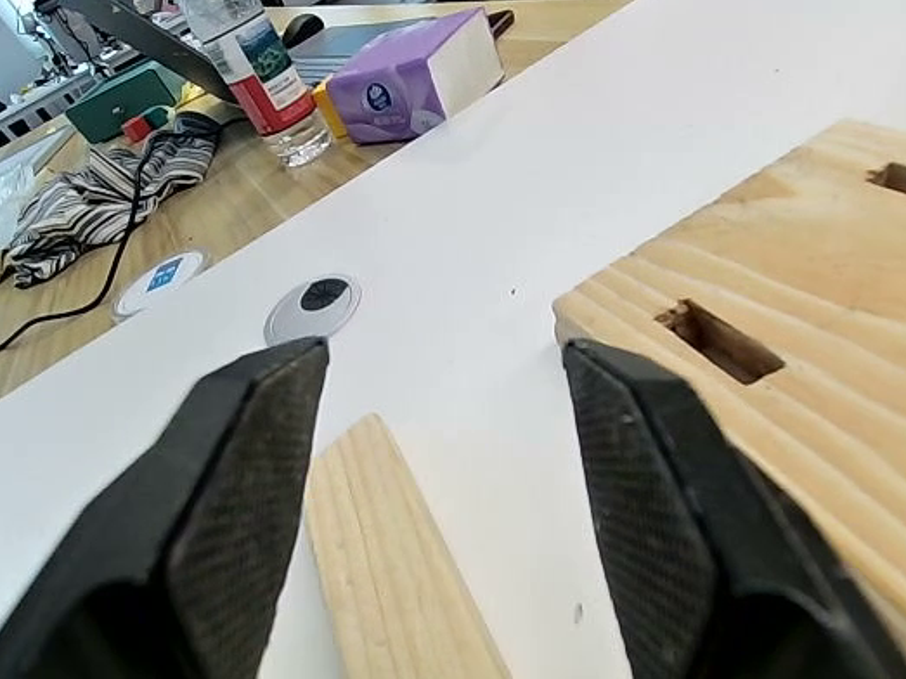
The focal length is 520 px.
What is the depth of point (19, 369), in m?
0.383
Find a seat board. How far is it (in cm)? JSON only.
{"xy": [832, 350], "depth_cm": 12.5}
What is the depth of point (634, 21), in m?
0.390
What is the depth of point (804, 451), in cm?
10.9
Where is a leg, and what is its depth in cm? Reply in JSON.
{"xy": [390, 558], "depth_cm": 15.1}
